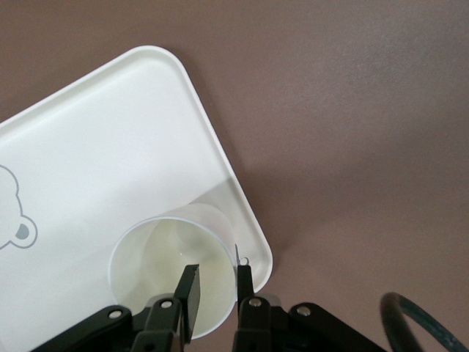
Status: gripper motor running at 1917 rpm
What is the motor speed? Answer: 1917 rpm
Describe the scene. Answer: A white tray with rounded corners and a grey bear drawing lies on a plain brown surface. A white cup stands near one corner of it, with the black gripper fingers close by. A black cable curves through the lower right.
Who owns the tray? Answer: Can't tell from the photo.
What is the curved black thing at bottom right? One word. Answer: Cable
In a straight line, how far is the tray @ [219, 168] from the fingertips (inches)? Answer in JSON. Answer: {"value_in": 3.8}
